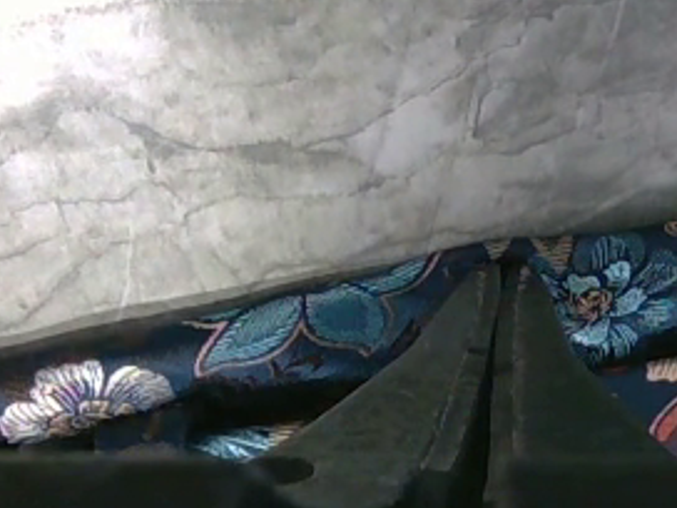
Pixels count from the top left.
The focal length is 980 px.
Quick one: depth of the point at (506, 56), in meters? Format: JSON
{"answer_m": 0.127}
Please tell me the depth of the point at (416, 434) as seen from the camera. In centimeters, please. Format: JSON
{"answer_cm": 8.7}
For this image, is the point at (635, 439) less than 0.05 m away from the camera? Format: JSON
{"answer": false}
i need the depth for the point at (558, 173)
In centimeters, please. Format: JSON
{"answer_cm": 14.0}
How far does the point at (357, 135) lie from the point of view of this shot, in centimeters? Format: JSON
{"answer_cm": 13.4}
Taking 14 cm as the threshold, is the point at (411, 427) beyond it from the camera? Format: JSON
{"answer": false}
